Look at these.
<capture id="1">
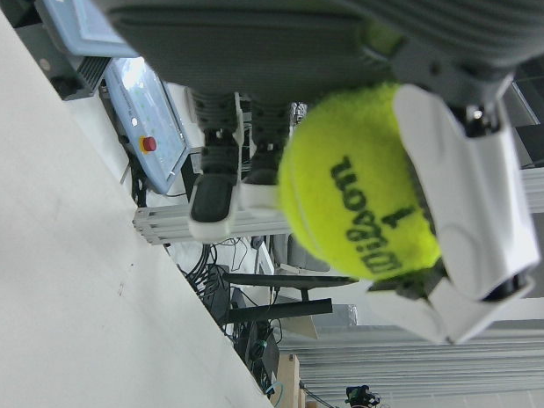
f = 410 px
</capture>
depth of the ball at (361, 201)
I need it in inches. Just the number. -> 3.9
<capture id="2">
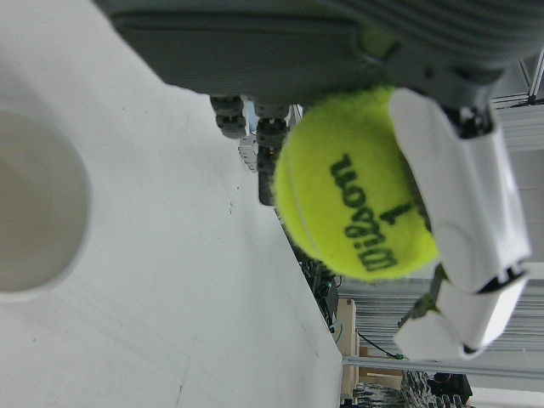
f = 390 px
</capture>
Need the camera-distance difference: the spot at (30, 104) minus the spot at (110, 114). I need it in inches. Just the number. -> -3.2
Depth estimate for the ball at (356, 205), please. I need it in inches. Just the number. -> 4.0
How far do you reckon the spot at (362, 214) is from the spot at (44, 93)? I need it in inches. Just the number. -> 12.0
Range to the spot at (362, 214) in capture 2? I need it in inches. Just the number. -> 4.0
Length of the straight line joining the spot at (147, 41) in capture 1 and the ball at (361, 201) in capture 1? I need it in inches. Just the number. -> 2.4
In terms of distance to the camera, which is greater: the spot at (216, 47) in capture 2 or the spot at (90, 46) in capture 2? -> spot at (90, 46) in capture 2
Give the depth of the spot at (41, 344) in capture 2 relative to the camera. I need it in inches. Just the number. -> 11.7
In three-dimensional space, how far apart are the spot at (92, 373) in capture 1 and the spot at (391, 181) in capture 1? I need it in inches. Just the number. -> 21.4
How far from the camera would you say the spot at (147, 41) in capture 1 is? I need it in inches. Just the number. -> 3.5
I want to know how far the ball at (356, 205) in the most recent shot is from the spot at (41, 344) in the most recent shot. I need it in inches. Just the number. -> 11.7
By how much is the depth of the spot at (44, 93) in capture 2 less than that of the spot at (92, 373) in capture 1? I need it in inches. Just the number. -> 8.4
